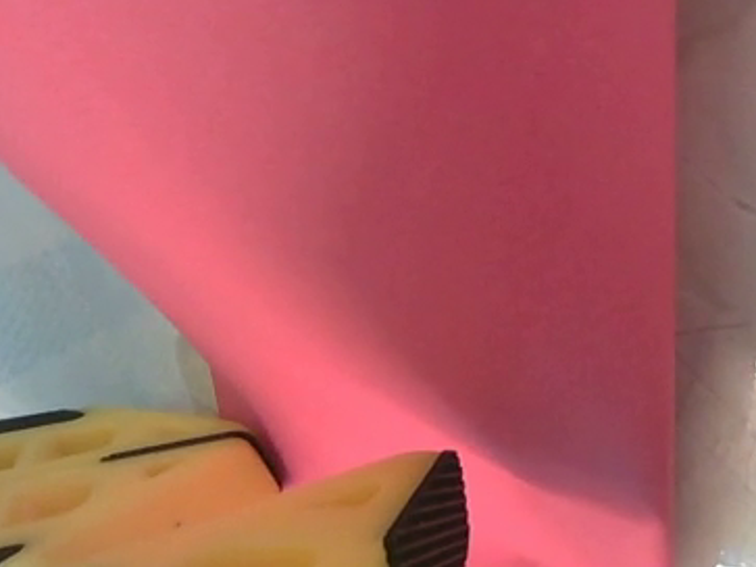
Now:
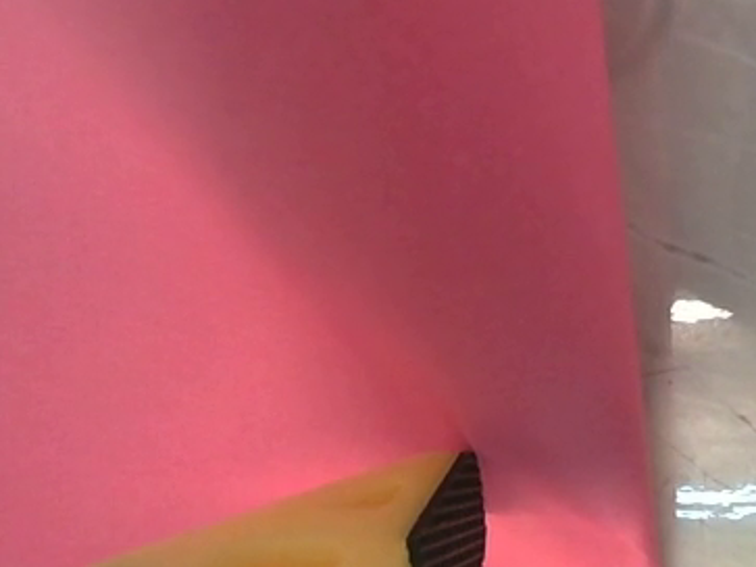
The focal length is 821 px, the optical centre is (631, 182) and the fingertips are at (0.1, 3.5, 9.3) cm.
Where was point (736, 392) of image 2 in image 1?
out of view
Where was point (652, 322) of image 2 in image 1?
[720, 277]
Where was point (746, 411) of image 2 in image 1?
out of view
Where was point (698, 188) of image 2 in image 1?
out of view
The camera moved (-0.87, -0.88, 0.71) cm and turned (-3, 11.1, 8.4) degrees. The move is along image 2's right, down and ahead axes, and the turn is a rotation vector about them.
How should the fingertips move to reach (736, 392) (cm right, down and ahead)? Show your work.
Match in image 1: out of view, so can't triangulate
Estimated depth: about 8.5 cm
Right of the camera = (x - centre x) * depth / focal length = (736 - 631) * 8.5 / 821 = 1.1 cm
Down from the camera = (y - centre y) * depth / focal length = (392 - 182) * 8.5 / 821 = 2.2 cm
Offset = (right, down, depth) - fingertips = (1.1, 2.2, 8.5) - (0.1, 3.5, 9.3) = (1.0, -1.3, -0.8) cm
Between the fingers? maybe
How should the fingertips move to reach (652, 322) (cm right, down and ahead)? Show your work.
Match in image 1: (720, 277)
Lens distortion: small
Corrected for the turn = (720, 277) rotated by (3, -11.1, -8.4) degrees = (571, 231)
Shift in y = 231 - 322 = -91 px
Pixels from centre = 231 - 182 = 49 px
Depth = (focal length * move down - pixels from centre * move ahead) / shift = (821 * (-0.88) - 49 * 0.71) / (-91) = (-722.48 - 34.79) / (-91) = -757.27 / (-91) = 8.3 cm
Right of the camera = (x - centre x) * depth / focal length = (652 - 631) * 8.3 / 821 = 0.2 cm
Down from the camera = (y - centre y) * depth / focal length = (322 - 182) * 8.3 / 821 = 1.4 cm
Offset = (right, down, depth) - fingertips = (0.2, 1.4, 8.3) - (0.1, 3.5, 9.3) = (0.1, -2.1, -1.0) cm
Between the fingers? no
